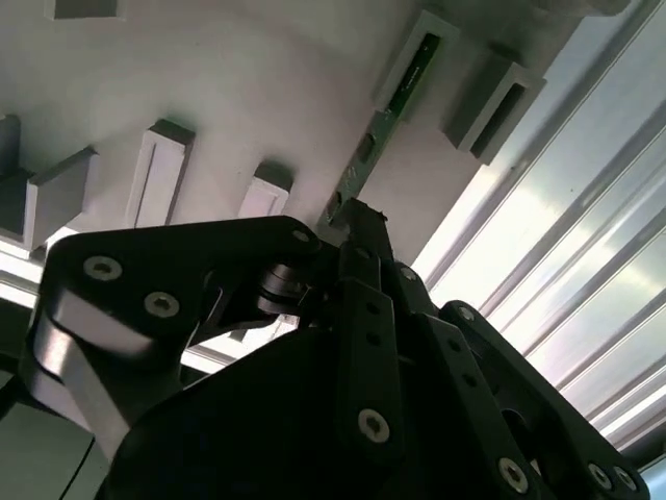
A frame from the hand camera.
> Which is nearer to us in this shot, pixel 290,474 or pixel 545,420?
pixel 290,474
> Which is nearer to us in this shot, pixel 599,123 or pixel 515,99?
pixel 515,99
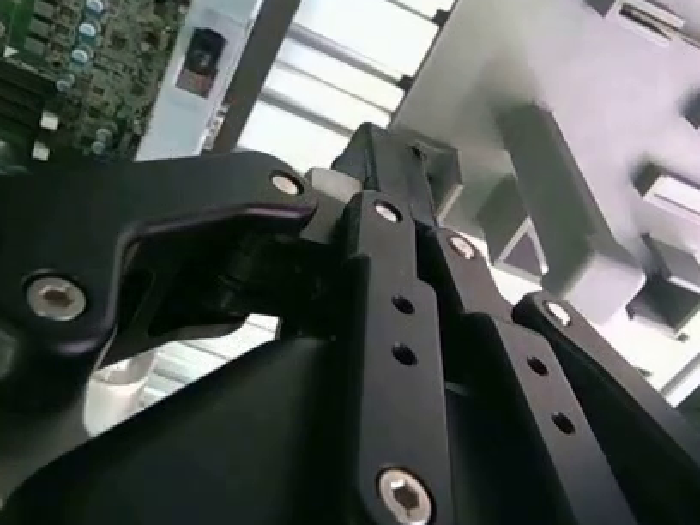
> Which is nearer to us in this shot, pixel 146,309 or pixel 43,153?
pixel 146,309
> Which is nearer to us in this shot, pixel 671,36 or pixel 282,107?
pixel 671,36
